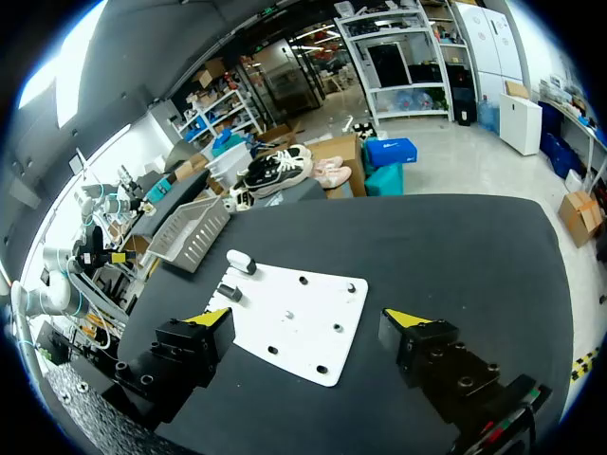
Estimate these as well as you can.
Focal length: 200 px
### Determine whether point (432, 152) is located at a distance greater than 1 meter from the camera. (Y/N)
Y

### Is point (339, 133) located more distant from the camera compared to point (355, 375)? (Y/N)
Y

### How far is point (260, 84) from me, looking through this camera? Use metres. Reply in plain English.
About 2.71 meters from the camera.

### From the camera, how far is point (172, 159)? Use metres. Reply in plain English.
Point (172, 159) sits about 3.17 meters away.

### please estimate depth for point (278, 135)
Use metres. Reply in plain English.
2.66 meters or so.

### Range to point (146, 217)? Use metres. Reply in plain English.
It's about 1.54 meters away.

